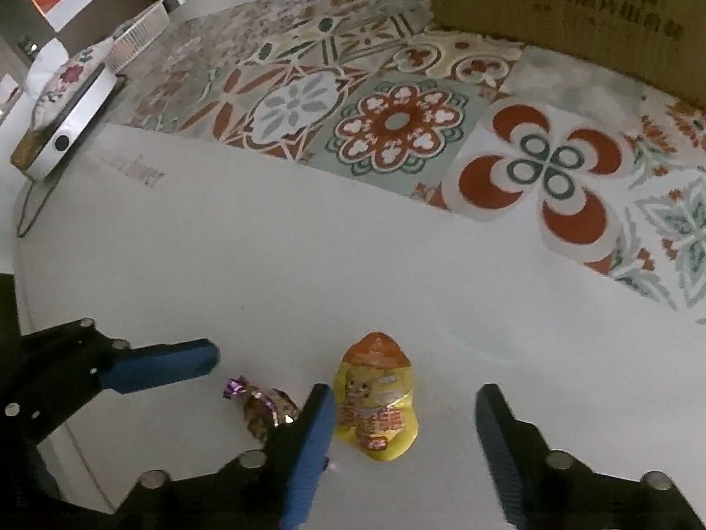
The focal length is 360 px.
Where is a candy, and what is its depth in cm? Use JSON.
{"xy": [372, 384], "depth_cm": 12.5}
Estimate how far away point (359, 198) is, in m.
0.18
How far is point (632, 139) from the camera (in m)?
0.16
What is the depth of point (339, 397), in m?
0.13
